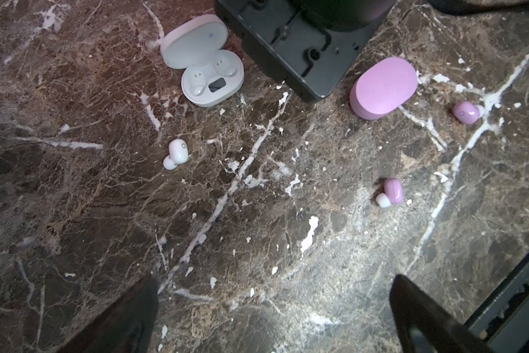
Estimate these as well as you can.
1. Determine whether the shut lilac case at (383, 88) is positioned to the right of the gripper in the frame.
yep
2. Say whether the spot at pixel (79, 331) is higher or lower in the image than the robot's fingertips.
lower
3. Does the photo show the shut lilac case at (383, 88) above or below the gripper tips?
above
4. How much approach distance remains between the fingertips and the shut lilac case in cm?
14.9 cm
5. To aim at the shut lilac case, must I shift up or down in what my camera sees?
up
